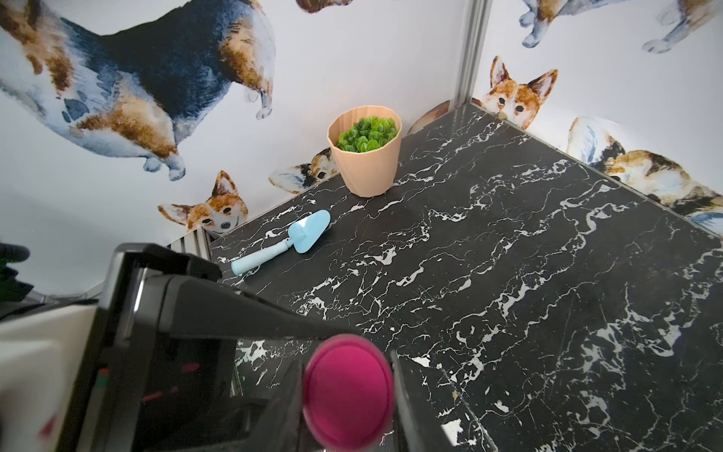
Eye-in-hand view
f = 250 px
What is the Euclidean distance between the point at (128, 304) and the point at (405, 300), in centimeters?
Just about 34.9 cm.
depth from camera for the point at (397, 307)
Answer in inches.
It's about 15.3 in away.
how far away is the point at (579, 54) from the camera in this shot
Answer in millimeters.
441 mm from the camera.
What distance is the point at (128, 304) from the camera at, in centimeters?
The camera is 10.1 cm from the point at (128, 304).
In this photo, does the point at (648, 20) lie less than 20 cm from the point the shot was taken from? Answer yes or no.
No
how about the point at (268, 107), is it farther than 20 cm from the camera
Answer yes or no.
Yes
